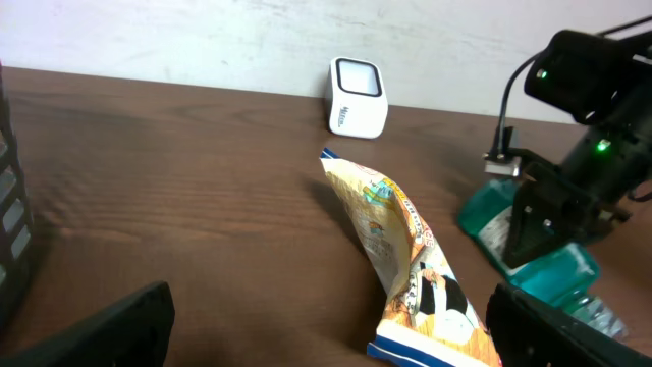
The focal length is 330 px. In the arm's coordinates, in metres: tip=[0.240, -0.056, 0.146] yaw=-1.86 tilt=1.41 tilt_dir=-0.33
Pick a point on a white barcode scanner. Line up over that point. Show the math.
White barcode scanner: at (357, 97)
Spot straight below the gripper: below the picture
Gap right in the picture ≈ 0.063 m
Gap up in the picture ≈ 0.416 m
Picture right, in the arm's axes = (cos(yaw), sin(yaw)) = (cos(-1.86), sin(-1.86)) = (-0.285, -0.958)
Picture up, in the arm's axes = (-sin(yaw), cos(yaw)) = (0.958, -0.285)
Move = gap right × picture right + gap up × picture up = 0.063 × (-0.285, -0.958) + 0.416 × (0.958, -0.285) = (0.381, -0.179) m
New position = tip + move = (0.240, -0.056) + (0.381, -0.179) = (0.621, -0.235) m
Length of the move = √(0.381² + (-0.179)²) = 0.421 m
Lined up before the move (within 0.02 m)? 0.421 ≥ 0.02, so no
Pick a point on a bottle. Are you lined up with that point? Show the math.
Bottle: at (555, 274)
Spot straight below the gripper: below the picture
Gap right in the picture ≈ 0.237 m
Gap up in the picture ≈ 0.137 m
Picture right, in the arm's axes = (cos(yaw), sin(yaw)) = (cos(-1.86), sin(-1.86)) = (-0.285, -0.958)
Picture up, in the arm's axes = (-sin(yaw), cos(yaw)) = (0.958, -0.285)
Move = gap right × picture right + gap up × picture up = 0.237 × (-0.285, -0.958) + 0.137 × (0.958, -0.285) = (0.064, -0.266) m
New position = tip + move = (0.240, -0.056) + (0.064, -0.266) = (0.304, -0.322) m
Length of the move = √(0.064² + (-0.266)²) = 0.274 m
Lined up (within 0.02 m)? 0.274 ≥ 0.02, so no
